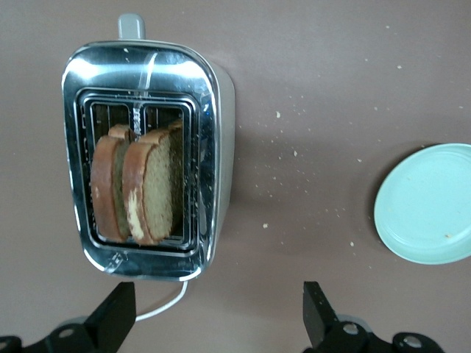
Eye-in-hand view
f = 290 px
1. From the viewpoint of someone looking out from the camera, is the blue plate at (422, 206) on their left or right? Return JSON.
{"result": "right"}
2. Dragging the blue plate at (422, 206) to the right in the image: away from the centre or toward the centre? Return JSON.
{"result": "away from the centre"}
